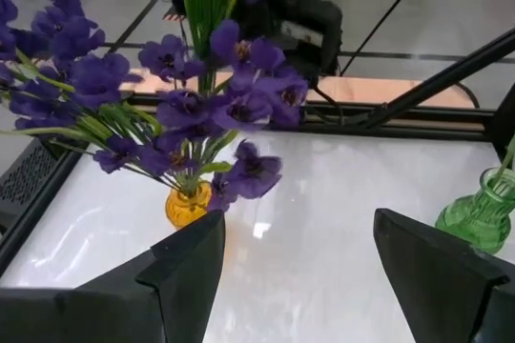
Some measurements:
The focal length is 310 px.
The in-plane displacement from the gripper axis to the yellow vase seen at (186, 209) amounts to 11.0 cm to the left and 10.7 cm down.
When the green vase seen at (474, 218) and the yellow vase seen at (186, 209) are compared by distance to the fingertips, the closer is the yellow vase.
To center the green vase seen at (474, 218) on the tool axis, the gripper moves 22.2 cm to the right and 11.1 cm down.
